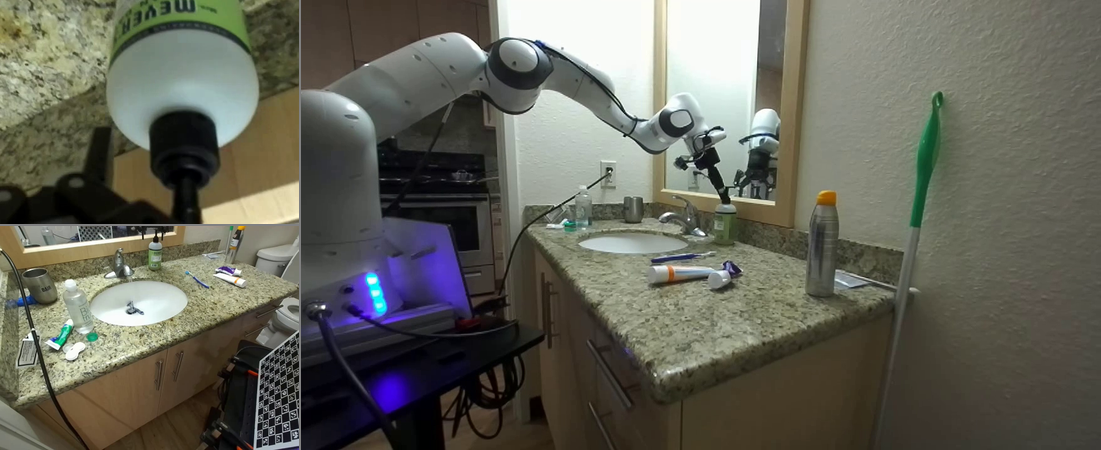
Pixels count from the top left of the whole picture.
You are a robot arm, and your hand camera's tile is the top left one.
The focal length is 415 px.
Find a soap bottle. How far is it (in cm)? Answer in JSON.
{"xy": [182, 58], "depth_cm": 15.8}
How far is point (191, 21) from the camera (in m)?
0.17
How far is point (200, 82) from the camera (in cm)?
15.7
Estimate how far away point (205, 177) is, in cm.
15.2
